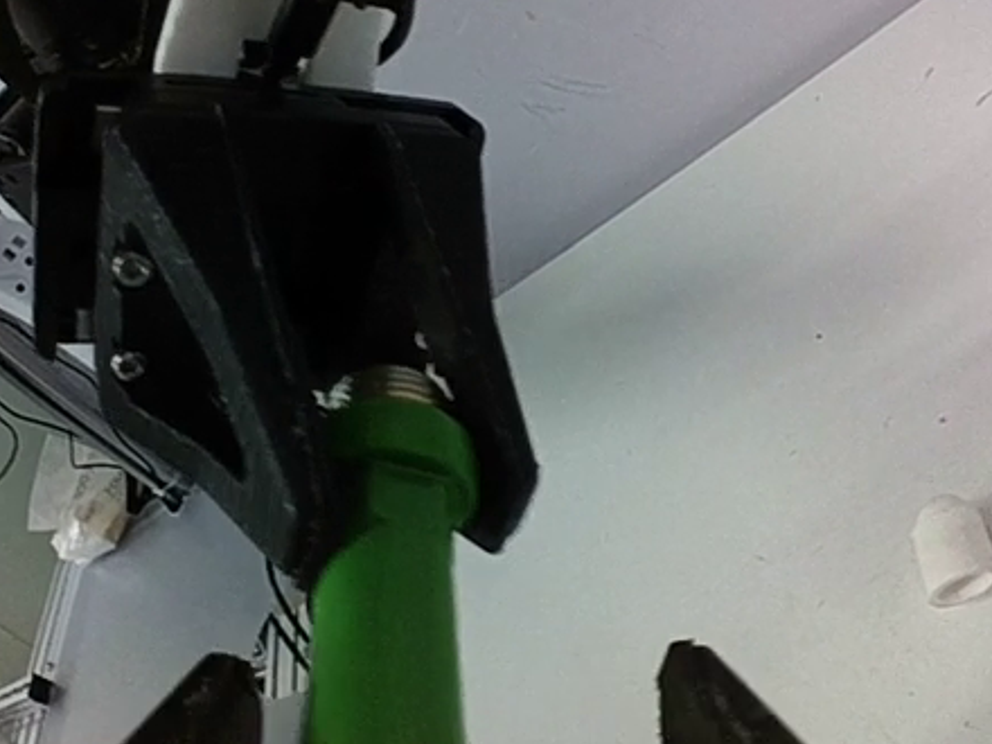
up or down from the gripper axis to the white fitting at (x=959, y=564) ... down
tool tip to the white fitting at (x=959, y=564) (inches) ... 10
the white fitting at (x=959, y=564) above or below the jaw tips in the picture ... above
